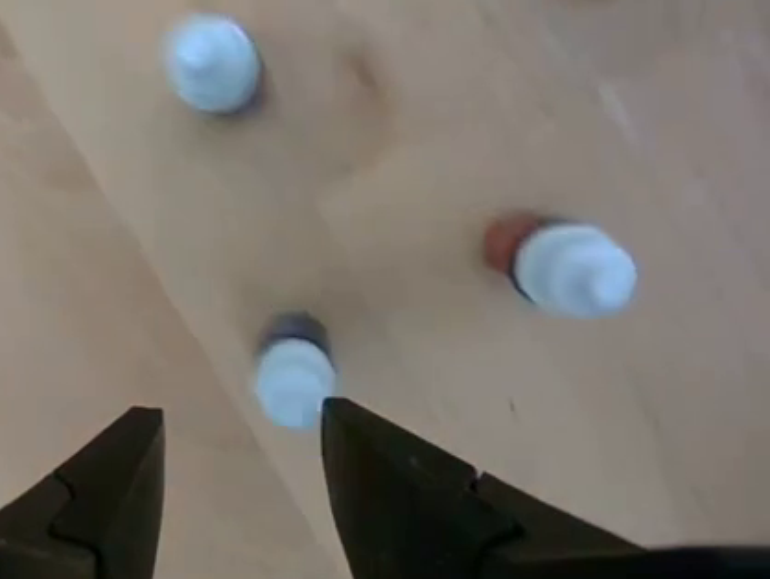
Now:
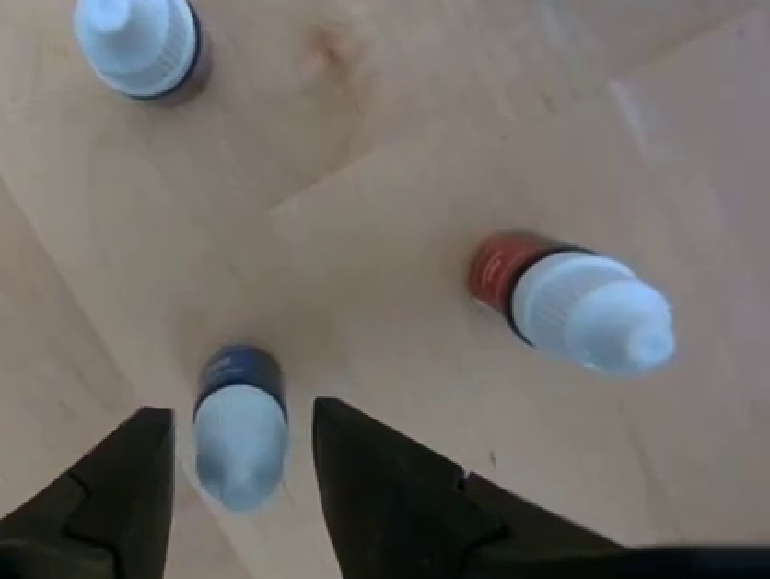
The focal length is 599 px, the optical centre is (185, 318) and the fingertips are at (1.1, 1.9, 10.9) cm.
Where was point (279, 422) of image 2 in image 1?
[328, 371]
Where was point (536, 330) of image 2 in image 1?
[534, 288]
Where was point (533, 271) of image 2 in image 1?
[529, 241]
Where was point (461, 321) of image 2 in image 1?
[479, 289]
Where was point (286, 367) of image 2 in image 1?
[330, 329]
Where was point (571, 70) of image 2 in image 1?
[568, 80]
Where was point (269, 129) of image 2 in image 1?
[314, 134]
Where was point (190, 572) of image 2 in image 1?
[242, 503]
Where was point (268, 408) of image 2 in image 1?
[317, 360]
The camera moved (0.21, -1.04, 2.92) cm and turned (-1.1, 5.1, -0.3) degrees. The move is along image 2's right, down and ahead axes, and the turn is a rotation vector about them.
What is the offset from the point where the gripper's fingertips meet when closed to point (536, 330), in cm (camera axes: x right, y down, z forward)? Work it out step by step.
In image 1: (534, 288)
Lens distortion: small
Without the rotation = (534, 288) rotated by (1.1, -5.1, 0.3) degrees = (466, 280)
Shift in x = 466 - 536 = -70 px
Pixels from centre = 466 - 185 = 281 px
Depth = (focal length * move right - pixels from centre * move ahead) / shift = (599 * 0.21 - 281 * 2.92) / (-70) = (125.79 - 820.52) / (-70) = -694.73 / (-70) = 9.9 cm
Right of the camera = (x - centre x) * depth / focal length = (536 - 185) * 9.9 / 599 = 5.8 cm
Down from the camera = (y - centre y) * depth / focal length = (330 - 318) * 9.9 / 599 = 0.2 cm
Offset = (right, down, depth) - fingertips = (5.8, 0.2, 9.9) - (1.1, 1.9, 10.9) = (4.7, -1.7, -1.0) cm
Between the fingers? no
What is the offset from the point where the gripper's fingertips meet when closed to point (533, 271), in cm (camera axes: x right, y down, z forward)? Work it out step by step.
In image 1: (529, 241)
Lens distortion: small
Without the rotation = (529, 241) rotated by (1.1, -5.1, 0.3) degrees = (463, 235)
Shift in x = 463 - 533 = -70 px
Pixels from centre = 463 - 185 = 278 px
Depth = (focal length * move right - pixels from centre * move ahead) / shift = (599 * 0.21 - 278 * 2.92) / (-70) = (125.79 - 811.76) / (-70) = -685.97 / (-70) = 9.8 cm
Right of the camera = (x - centre x) * depth / focal length = (533 - 185) * 9.8 / 599 = 5.7 cm
Down from the camera = (y - centre y) * depth / focal length = (271 - 318) * 9.8 / 599 = -0.8 cm
Offset = (right, down, depth) - fingertips = (5.7, -0.8, 9.8) - (1.1, 1.9, 10.9) = (4.6, -2.7, -1.1) cm
Between the fingers? no
